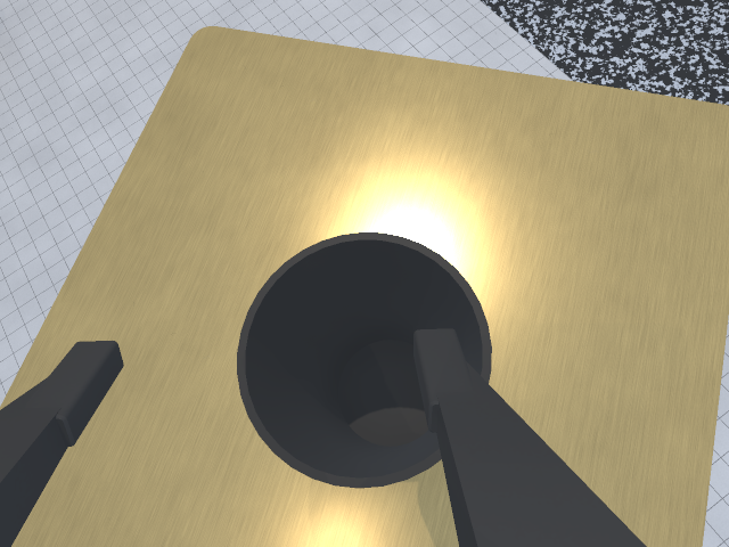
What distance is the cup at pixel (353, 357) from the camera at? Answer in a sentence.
The distance from the camera to the cup at pixel (353, 357) is 28.7 centimetres.
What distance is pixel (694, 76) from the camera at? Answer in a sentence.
The distance from the camera to pixel (694, 76) is 107.7 centimetres.
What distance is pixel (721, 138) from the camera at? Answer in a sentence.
The distance from the camera to pixel (721, 138) is 30.5 centimetres.
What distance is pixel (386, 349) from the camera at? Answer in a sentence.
The distance from the camera to pixel (386, 349) is 28.6 centimetres.
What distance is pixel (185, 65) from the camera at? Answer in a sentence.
The distance from the camera to pixel (185, 65) is 38.3 centimetres.
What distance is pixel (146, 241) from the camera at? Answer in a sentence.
The distance from the camera to pixel (146, 241) is 33.6 centimetres.
